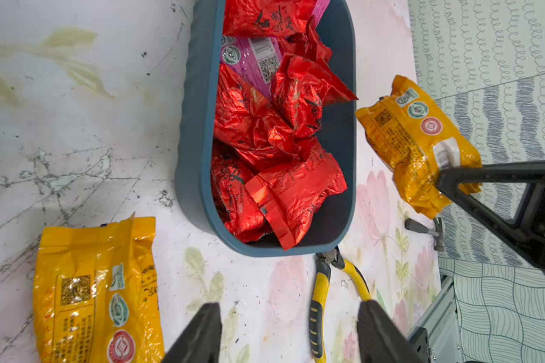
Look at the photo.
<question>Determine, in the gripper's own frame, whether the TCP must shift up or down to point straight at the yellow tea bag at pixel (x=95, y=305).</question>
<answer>down</answer>
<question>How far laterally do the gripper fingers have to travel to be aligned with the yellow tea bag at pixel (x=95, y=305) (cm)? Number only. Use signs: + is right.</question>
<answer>-10.1</answer>
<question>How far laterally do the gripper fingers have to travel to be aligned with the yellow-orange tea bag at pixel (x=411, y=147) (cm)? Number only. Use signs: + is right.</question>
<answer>10.2</answer>
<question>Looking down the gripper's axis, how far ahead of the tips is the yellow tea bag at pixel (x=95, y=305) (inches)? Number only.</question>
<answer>1.5</answer>
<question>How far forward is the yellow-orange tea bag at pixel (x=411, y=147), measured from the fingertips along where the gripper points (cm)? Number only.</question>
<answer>15.2</answer>
